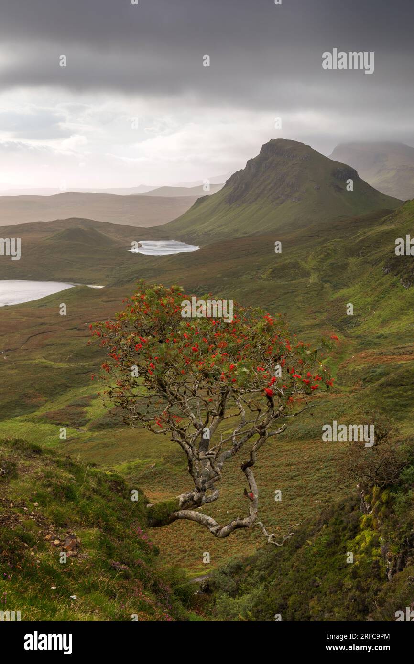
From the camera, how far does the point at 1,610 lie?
25.1 feet

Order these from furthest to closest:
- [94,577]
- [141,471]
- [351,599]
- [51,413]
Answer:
[51,413]
[141,471]
[351,599]
[94,577]

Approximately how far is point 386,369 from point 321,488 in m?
27.2

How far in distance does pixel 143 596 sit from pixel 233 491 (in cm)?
2098

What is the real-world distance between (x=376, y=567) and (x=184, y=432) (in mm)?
8638

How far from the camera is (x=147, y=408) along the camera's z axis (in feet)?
187

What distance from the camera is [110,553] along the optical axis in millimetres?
12930

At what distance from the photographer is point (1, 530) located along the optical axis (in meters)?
10.8

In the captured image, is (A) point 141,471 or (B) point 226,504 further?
(A) point 141,471

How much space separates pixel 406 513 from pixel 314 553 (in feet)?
16.0

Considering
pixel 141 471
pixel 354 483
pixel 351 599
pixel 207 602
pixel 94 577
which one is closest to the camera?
pixel 94 577

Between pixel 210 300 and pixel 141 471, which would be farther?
pixel 141 471

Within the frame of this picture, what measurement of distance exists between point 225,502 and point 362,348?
44682 mm

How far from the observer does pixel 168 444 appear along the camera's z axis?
48.5 m

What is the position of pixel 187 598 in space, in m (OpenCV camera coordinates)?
(-0.79, 10.62, 16.41)

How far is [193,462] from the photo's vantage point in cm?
1747

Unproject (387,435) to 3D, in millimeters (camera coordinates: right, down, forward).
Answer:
(8336, 4768, 19000)

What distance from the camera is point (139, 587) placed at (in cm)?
1245

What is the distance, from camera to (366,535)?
50.9 feet

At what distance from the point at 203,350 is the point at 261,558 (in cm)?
1116

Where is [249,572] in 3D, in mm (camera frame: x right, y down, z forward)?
(2044, 11499, 19703)

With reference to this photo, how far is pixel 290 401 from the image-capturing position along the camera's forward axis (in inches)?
623

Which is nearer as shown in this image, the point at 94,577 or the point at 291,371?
the point at 94,577
